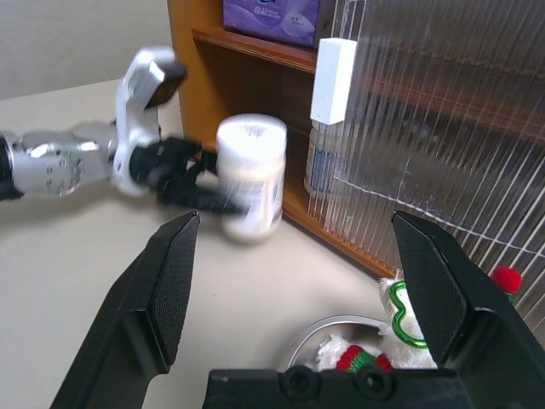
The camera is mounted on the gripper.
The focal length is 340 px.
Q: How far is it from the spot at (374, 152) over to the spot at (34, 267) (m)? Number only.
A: 0.315
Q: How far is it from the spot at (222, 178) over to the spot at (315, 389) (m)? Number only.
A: 0.242
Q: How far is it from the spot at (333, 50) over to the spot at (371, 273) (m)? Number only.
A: 0.198
